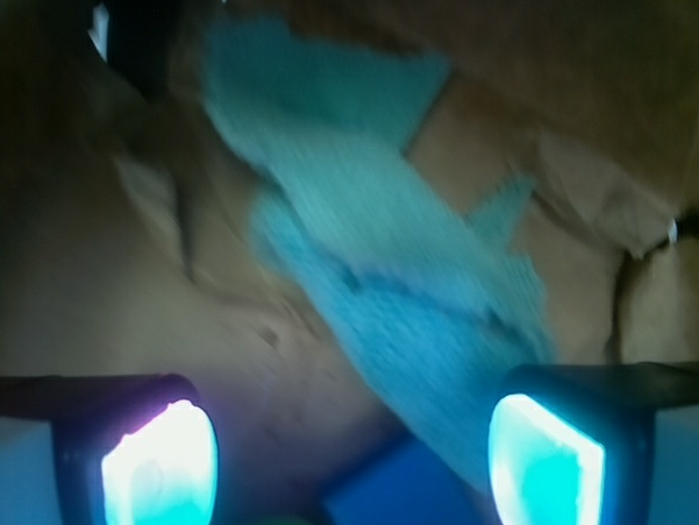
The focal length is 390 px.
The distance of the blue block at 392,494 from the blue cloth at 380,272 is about 5.5 cm.
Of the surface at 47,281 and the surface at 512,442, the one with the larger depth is the surface at 47,281.
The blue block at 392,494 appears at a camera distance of 9.0 cm.
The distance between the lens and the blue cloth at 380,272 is 7.7 cm.
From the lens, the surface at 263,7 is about 9.3 cm away.
